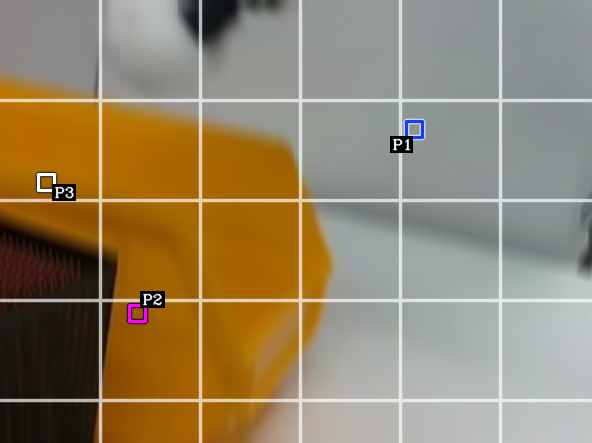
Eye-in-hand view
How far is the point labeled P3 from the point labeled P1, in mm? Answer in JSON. {"estimate_mm": 453}
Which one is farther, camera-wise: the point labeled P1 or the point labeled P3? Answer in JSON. {"estimate": "point labeled P1"}
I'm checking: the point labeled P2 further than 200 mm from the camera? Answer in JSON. {"estimate": true}
